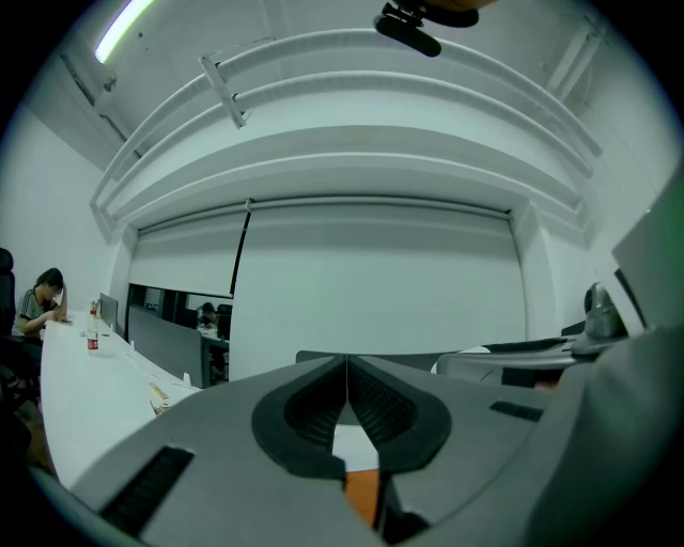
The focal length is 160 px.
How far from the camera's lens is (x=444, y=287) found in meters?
0.755

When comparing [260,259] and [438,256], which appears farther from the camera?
[260,259]

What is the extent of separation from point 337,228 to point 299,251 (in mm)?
245

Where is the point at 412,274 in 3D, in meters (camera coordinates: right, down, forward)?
(0.348, -0.009, 0.786)

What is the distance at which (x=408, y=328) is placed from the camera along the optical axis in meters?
0.726

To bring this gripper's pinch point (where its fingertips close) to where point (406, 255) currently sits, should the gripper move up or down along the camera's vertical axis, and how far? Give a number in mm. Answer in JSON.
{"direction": "up", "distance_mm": 158}

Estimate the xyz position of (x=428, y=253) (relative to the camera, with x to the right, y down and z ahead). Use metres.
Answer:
(0.451, -0.118, 0.804)

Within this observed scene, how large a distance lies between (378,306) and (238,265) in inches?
33.18

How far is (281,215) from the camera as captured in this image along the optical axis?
0.938 metres

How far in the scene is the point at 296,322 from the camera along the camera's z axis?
2.555 ft

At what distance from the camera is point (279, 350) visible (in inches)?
29.61

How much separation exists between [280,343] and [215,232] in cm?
92.0

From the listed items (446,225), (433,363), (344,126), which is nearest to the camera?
(433,363)

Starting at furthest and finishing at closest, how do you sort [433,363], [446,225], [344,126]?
[446,225], [344,126], [433,363]

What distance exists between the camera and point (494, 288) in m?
0.726

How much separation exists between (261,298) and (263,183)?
2.207 feet

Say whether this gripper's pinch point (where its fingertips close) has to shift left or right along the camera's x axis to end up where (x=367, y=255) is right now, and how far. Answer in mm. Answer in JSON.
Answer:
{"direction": "right", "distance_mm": 114}

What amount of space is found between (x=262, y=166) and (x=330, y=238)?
591 millimetres

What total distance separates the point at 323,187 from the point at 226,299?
2.938 feet

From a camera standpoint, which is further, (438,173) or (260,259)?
(260,259)

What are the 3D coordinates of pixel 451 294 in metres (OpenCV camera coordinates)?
(0.557, 0.096, 0.743)

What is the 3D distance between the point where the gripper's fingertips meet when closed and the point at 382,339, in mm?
686

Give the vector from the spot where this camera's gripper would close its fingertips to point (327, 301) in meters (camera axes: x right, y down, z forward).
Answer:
(-0.086, 0.076, 0.680)

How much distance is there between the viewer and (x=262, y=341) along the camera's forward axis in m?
0.772

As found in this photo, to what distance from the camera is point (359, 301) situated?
77.6 cm

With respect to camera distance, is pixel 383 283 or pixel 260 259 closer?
pixel 383 283

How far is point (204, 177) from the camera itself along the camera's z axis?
88.7 cm
